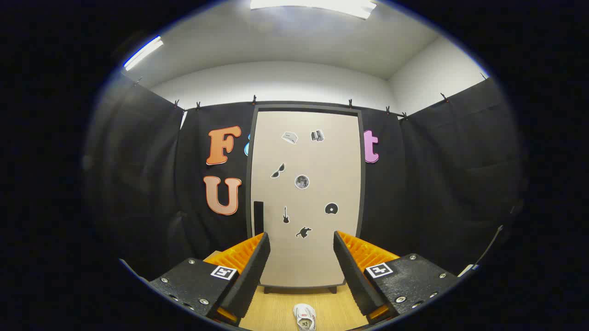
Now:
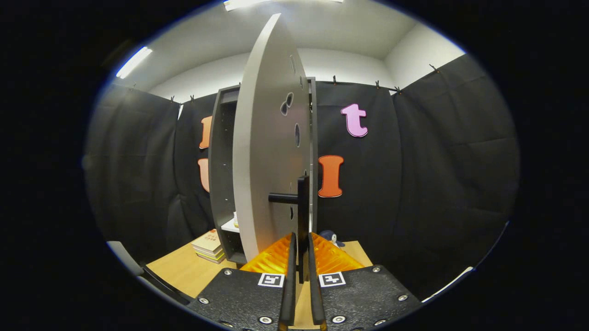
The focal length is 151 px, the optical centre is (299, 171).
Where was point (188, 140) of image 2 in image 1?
[192, 154]
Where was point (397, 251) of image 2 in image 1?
hidden
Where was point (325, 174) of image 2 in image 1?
hidden
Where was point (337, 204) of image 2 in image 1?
hidden
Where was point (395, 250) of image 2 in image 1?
hidden
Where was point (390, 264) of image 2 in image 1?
hidden
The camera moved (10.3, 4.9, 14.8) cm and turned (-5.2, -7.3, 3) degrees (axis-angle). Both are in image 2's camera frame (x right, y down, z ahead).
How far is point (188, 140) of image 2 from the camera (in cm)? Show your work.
In image 1: (192, 154)
Lens distortion: too large to triangulate
Depth ≈ 94.2 cm
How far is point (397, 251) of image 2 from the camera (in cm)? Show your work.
In image 1: hidden, so can't triangulate
Depth ≈ 81.9 cm
